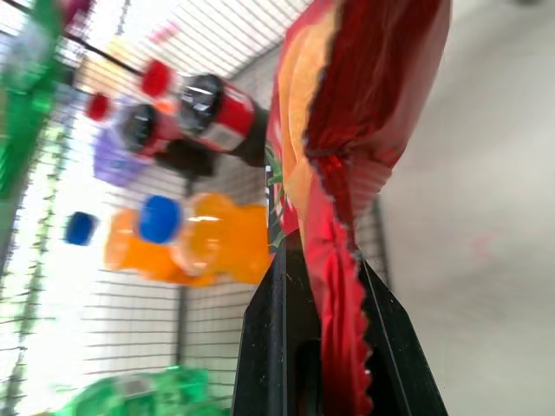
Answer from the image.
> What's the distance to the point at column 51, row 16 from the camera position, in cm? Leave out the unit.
19.6
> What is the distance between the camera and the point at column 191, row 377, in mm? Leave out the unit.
335
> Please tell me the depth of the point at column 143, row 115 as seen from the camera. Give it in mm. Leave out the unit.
345
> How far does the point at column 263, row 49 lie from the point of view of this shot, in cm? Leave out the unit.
43.0
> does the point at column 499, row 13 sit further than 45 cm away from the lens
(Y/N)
N
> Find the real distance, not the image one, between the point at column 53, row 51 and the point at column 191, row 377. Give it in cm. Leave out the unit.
29.6
